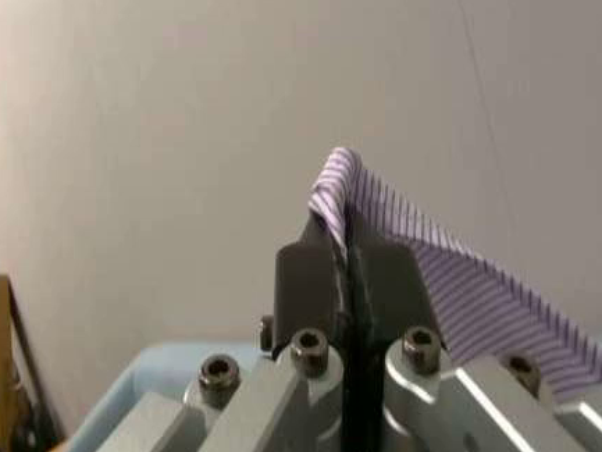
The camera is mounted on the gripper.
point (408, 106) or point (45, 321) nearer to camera point (408, 106)
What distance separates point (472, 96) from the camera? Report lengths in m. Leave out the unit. 0.547
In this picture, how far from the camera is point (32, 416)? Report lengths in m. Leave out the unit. 3.058
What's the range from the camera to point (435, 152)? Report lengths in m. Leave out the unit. 0.595
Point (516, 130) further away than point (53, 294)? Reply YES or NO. NO.
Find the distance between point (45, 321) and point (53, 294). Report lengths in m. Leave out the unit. 0.370
